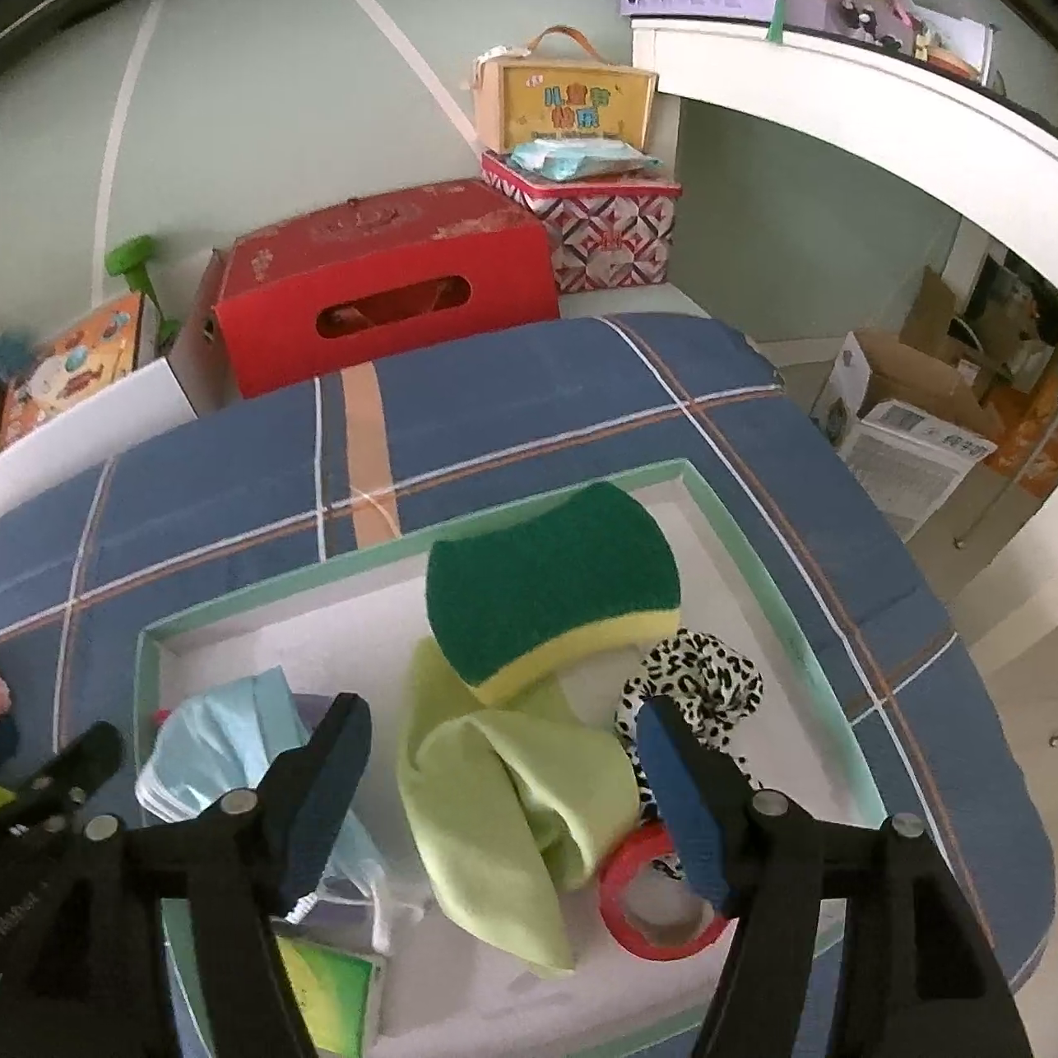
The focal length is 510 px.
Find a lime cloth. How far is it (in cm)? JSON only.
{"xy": [490, 779], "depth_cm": 16.4}
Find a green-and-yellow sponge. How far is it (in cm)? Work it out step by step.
Position in the image: (556, 582)
Endpoints: (433, 634), (667, 542)
Span in the image = √((667 − 433)² + (634 − 542)²) = 251 px
True span ≈ 9.7 cm
Depth = focal length × true span / span in the image = 510 × 9.7 / 251 = 19.7 cm
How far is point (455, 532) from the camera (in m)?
0.224
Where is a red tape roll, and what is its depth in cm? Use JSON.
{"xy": [655, 894], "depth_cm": 16.4}
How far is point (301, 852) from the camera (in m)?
0.068
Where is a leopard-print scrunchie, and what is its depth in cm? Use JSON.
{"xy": [704, 672], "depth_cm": 17.7}
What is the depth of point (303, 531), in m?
0.271
